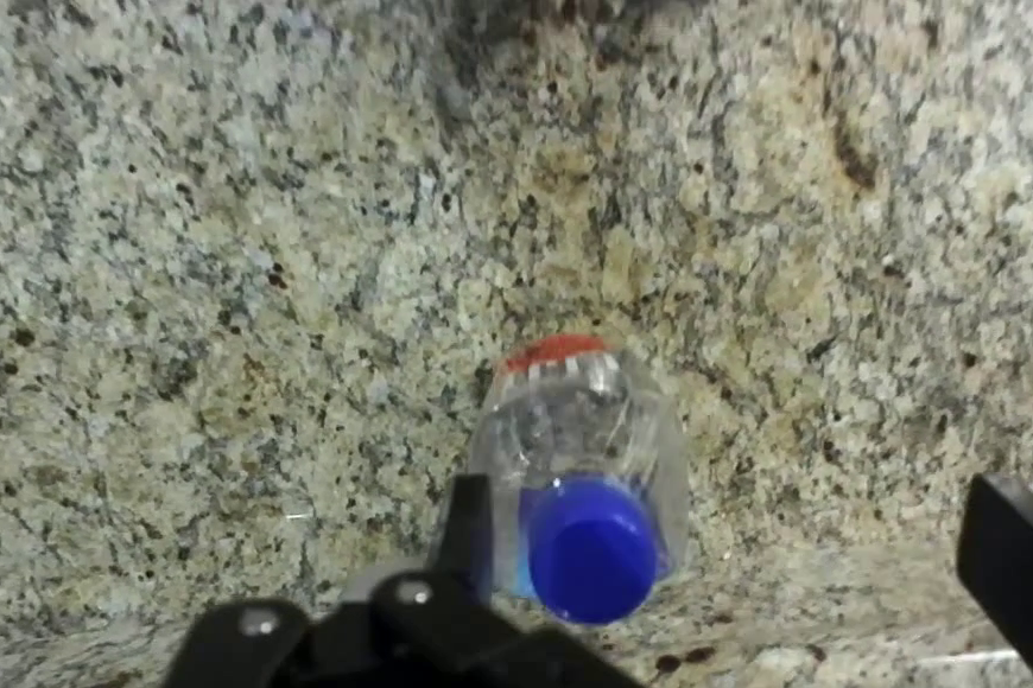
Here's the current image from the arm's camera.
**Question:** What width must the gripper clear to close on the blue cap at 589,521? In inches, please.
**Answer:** 1.1 inches

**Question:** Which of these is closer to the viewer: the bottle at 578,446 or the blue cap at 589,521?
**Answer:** the blue cap

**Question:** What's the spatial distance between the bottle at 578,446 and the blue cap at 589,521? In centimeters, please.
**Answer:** 4.0 centimeters

